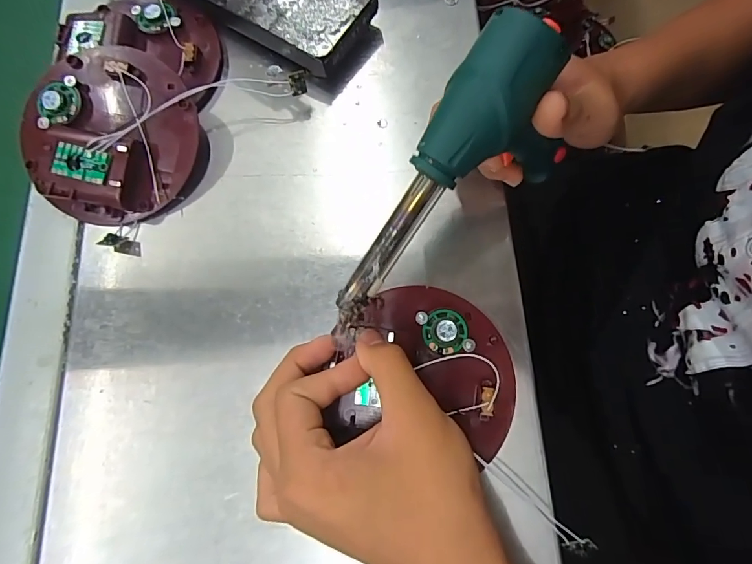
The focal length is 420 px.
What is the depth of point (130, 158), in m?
0.271
